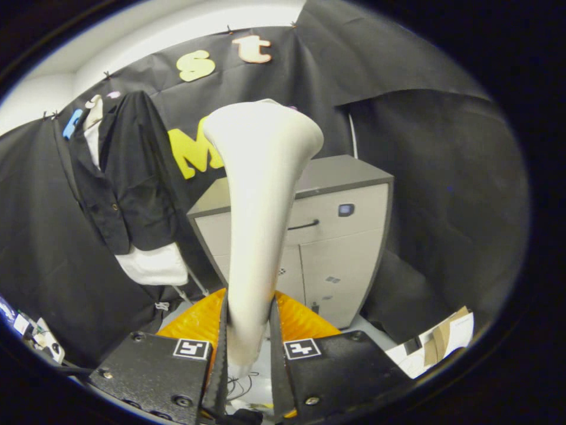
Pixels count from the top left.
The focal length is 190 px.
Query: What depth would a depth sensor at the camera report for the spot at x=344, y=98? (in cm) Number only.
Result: 60.7
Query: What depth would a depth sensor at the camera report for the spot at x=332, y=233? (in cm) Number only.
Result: 30.7
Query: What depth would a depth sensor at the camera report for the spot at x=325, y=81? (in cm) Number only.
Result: 56.6
